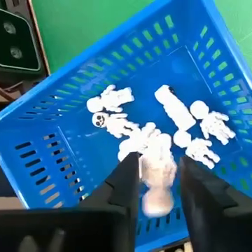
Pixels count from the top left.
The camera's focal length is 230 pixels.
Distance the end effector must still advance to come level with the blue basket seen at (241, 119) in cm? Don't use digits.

Four centimetres.

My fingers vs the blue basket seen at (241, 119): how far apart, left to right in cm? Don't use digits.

Five centimetres right.

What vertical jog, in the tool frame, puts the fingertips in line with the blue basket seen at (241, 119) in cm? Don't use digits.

One centimetre up.

